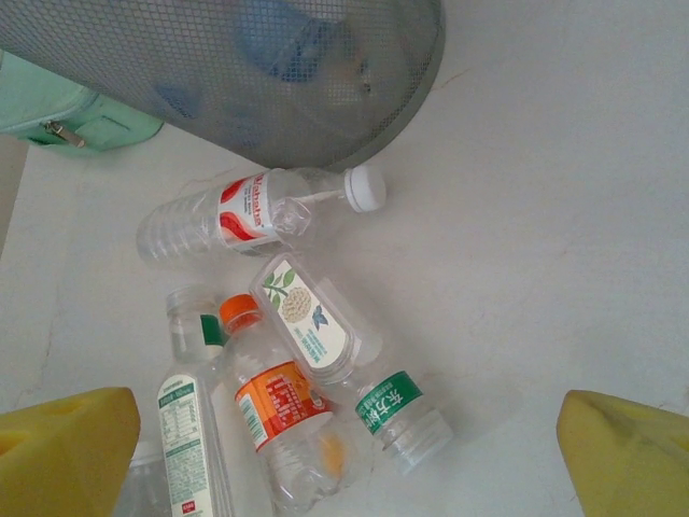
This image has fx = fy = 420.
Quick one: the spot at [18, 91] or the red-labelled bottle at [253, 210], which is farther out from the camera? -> the spot at [18, 91]
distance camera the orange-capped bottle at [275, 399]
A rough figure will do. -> 273 mm
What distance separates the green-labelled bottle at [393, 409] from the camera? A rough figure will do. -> 241 mm
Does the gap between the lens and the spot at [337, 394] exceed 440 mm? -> no
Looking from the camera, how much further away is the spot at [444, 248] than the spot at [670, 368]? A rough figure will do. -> 74 mm
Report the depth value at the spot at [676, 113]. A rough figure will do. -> 237 mm
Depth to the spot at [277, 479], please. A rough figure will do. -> 261 mm
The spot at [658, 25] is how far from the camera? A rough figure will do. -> 250 mm
